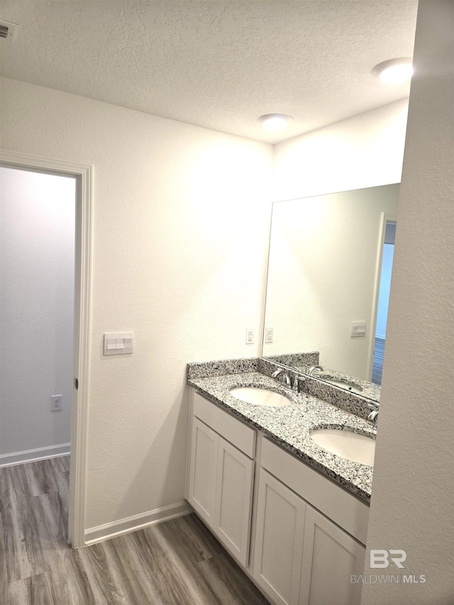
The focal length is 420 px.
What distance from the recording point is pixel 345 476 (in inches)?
56.6

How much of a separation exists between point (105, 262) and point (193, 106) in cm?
91

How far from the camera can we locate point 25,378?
3.05 meters

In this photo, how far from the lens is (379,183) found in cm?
201

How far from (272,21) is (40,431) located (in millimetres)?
3053

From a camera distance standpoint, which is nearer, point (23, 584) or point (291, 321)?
point (23, 584)

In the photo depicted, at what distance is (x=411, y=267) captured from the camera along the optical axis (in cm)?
110

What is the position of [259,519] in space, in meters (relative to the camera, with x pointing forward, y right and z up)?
(1.90, 0.15, -0.99)

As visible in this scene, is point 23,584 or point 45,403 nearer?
point 23,584

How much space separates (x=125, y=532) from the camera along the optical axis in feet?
7.94

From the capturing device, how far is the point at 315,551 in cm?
157

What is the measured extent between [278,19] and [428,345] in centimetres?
110

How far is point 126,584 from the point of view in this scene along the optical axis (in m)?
2.03

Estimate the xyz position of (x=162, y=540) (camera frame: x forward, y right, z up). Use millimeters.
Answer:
(2367, -369, -1355)

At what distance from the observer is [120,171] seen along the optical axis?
2193 millimetres

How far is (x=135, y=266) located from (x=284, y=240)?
3.13 ft

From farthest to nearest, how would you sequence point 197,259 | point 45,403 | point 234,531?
point 45,403 → point 197,259 → point 234,531

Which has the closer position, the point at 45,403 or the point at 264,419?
the point at 264,419

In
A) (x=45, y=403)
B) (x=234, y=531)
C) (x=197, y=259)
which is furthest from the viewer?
(x=45, y=403)

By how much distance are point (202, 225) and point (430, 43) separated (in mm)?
1587

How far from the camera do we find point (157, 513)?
253 cm

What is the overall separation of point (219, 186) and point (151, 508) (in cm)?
199

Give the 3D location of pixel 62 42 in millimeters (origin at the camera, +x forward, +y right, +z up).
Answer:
(1542, -608, 962)
